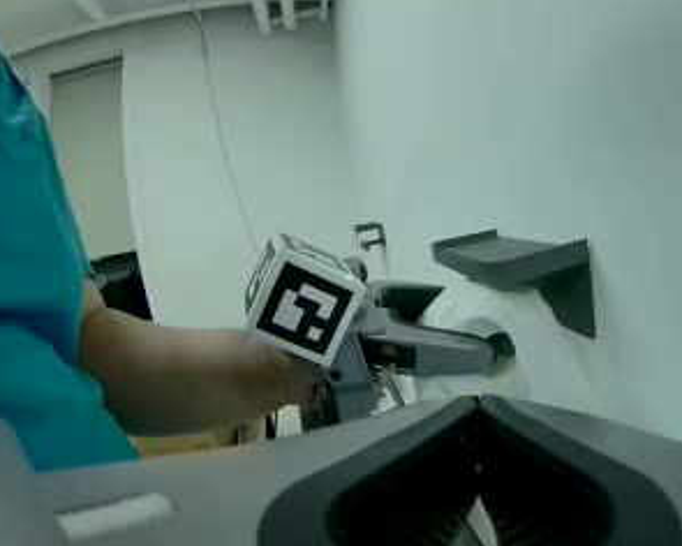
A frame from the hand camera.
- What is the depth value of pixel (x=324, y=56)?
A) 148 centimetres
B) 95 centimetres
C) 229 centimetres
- C
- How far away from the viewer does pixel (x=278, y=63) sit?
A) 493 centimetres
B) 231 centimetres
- B
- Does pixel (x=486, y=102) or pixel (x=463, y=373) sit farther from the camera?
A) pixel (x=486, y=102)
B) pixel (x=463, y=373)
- A
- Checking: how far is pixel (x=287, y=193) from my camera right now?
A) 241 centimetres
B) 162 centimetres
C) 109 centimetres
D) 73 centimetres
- A
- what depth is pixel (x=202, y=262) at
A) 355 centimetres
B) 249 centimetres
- B
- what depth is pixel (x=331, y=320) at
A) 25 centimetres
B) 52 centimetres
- A
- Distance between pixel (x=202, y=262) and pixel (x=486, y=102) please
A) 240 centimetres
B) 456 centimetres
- A
